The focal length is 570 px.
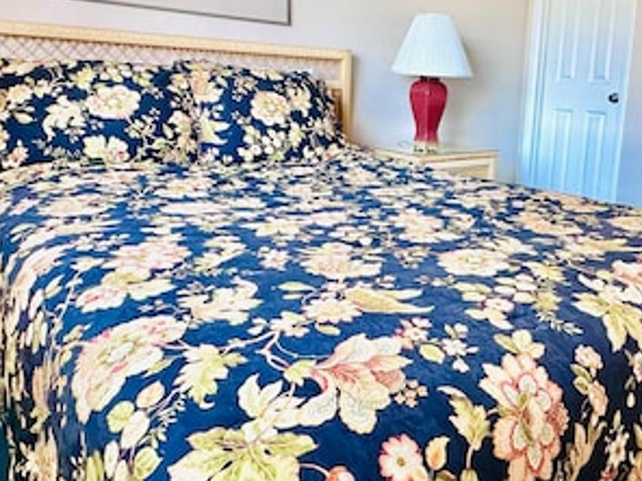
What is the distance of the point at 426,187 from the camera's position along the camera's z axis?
179 centimetres

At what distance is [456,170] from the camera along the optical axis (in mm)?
2978

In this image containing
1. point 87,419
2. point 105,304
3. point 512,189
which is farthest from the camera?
point 512,189

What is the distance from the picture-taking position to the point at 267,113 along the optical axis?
224cm

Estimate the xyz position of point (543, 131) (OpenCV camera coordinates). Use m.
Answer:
(1.54, -0.75, 3.69)

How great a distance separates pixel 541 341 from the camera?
0.79m

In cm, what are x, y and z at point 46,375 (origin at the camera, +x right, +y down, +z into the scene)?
(-38, 19, 92)

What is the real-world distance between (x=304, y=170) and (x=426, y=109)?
1.20 metres

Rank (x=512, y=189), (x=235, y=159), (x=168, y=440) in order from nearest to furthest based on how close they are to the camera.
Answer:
(x=168, y=440) → (x=512, y=189) → (x=235, y=159)

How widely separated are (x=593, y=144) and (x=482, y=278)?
2894mm

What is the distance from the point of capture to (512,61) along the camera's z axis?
12.0ft

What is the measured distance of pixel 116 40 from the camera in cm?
236

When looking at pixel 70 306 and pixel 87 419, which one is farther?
pixel 70 306

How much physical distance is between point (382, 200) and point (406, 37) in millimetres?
1736

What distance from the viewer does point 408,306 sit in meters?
0.87

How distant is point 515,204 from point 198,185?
0.91 m

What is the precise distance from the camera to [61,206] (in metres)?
1.45

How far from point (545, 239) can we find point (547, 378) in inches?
21.7

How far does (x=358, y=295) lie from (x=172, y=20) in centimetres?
201

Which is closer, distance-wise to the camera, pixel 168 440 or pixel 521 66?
pixel 168 440

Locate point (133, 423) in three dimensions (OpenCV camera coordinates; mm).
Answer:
(-185, 187, 656)

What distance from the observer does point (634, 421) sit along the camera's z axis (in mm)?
877

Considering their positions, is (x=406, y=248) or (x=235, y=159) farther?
(x=235, y=159)
